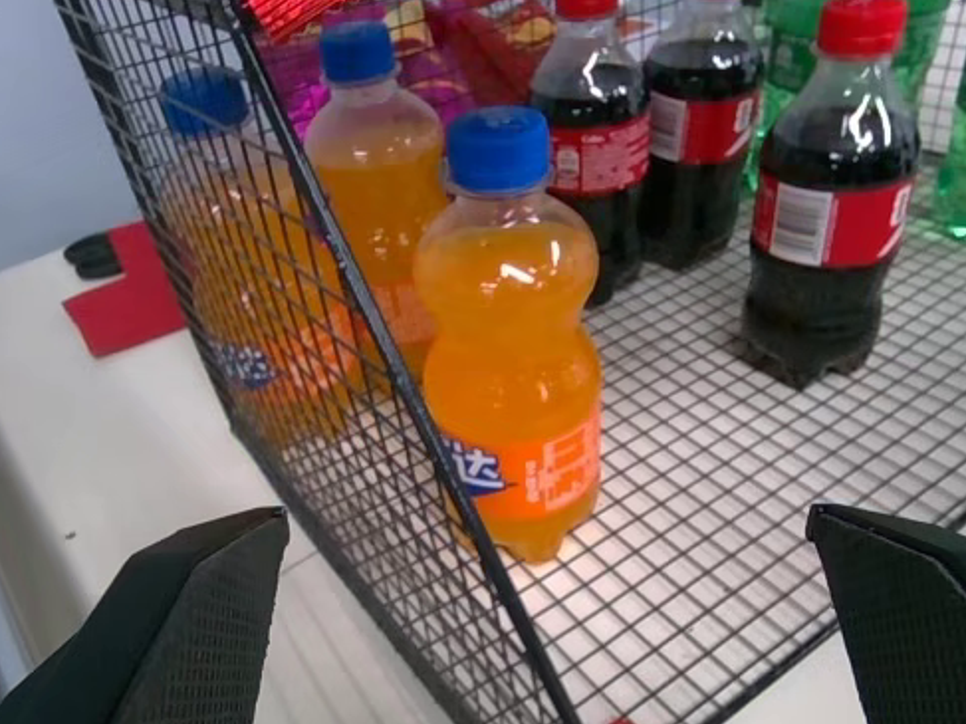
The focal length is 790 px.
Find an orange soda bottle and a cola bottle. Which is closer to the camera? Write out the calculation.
Orange soda bottle: at (506, 260), depth ≈ 22.8 cm
Cola bottle: at (842, 147), depth ≈ 29.3 cm
Depths: 22.8 < 29.3
Answer: orange soda bottle
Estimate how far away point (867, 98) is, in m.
0.290
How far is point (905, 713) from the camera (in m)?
0.082
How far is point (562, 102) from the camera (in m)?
0.358
